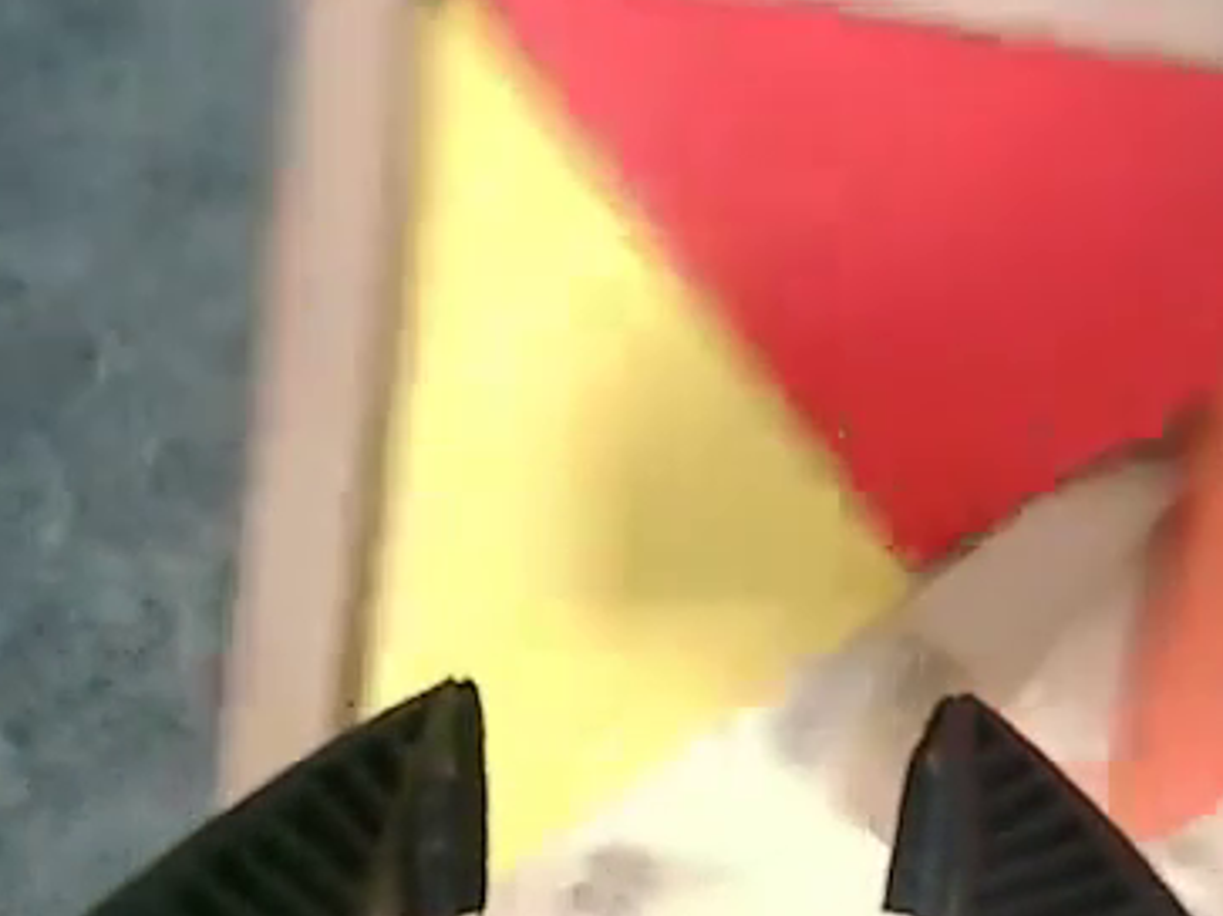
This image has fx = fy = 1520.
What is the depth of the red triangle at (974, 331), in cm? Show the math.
True size ≈ 4.5 cm
Endpoints: (938, 550), (1022, 45)
Apparent size = √((1022 - 938)² + (550 - 45)²) = 512 px
Depth = focal length × true size / apparent size = 1520 × 4.5 / 512 = 13.4 cm
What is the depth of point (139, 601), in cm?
15.5
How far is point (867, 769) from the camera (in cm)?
15.4
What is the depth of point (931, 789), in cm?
11.5
